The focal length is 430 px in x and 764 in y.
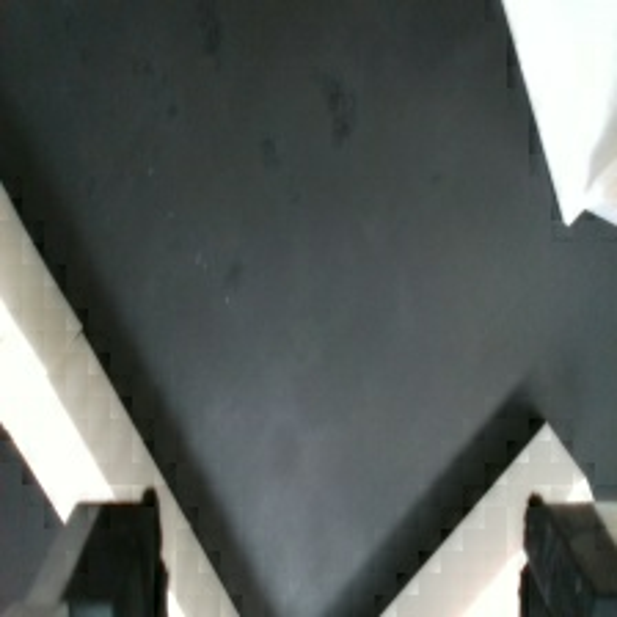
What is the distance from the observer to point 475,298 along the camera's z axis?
197 millimetres

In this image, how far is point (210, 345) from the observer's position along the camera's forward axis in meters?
0.194

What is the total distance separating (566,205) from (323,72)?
0.110m

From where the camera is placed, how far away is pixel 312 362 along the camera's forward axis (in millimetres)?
198

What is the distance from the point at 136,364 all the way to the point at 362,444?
0.344 feet

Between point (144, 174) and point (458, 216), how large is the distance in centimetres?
13.4

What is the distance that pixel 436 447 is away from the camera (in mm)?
208

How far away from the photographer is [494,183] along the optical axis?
189 mm

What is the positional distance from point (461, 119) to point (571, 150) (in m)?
0.049

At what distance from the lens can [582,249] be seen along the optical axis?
0.641 ft

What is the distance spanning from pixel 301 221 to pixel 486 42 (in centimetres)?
8.6

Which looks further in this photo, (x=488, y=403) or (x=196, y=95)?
(x=488, y=403)

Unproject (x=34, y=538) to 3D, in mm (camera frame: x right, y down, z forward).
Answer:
(-131, 62, 205)

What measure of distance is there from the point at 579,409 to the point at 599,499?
1.25 inches

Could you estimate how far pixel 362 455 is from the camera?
0.207 meters

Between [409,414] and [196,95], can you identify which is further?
[409,414]

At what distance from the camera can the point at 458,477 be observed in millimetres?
211

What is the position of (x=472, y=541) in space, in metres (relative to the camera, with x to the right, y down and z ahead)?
(0.075, 0.063, 0.205)

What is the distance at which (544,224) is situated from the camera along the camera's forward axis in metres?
0.193

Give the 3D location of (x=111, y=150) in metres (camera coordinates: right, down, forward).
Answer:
(-0.082, -0.035, 0.179)
